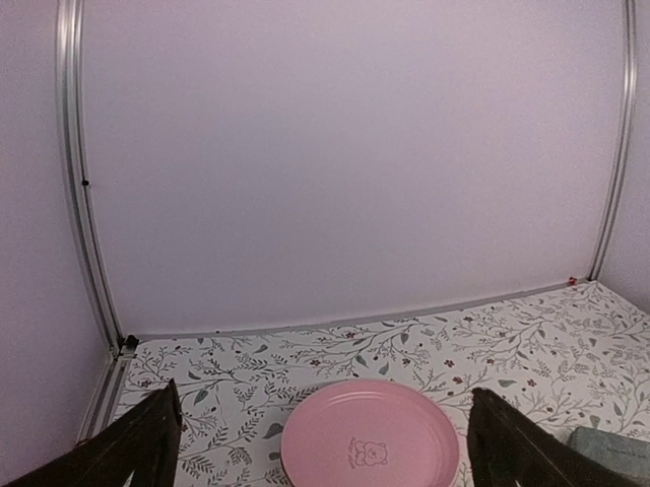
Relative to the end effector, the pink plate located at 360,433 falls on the right.
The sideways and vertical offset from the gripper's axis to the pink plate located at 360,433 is 44 mm to the right and 277 mm down.
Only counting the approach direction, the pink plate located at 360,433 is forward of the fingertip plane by 167 mm.
